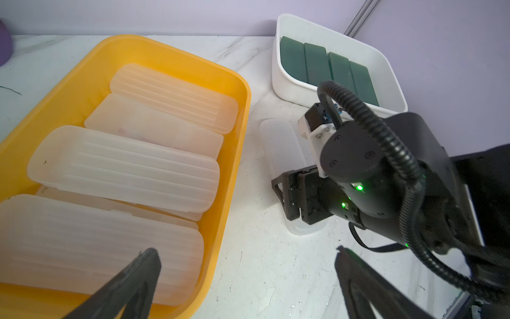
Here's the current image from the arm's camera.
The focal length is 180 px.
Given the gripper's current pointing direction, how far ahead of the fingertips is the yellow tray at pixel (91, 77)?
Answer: 0.229 meters
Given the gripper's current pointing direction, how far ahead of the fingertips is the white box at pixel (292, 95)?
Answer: 0.365 meters
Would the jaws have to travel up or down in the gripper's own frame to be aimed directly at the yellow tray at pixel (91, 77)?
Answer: up
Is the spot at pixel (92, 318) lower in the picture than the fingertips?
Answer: yes
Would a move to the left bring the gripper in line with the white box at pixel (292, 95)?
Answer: no
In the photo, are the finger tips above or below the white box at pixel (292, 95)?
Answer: below
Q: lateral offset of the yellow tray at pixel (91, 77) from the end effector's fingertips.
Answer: left by 0.241 meters
